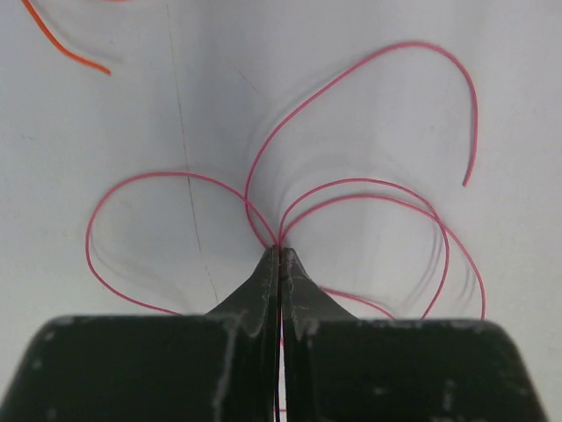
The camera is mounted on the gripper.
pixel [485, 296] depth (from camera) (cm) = 16.3
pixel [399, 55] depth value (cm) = 12.5
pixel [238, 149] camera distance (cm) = 13.6
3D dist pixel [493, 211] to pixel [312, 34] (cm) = 10.6
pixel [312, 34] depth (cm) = 12.2
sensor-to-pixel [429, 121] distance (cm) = 13.4
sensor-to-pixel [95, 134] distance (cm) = 13.2
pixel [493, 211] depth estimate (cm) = 14.8
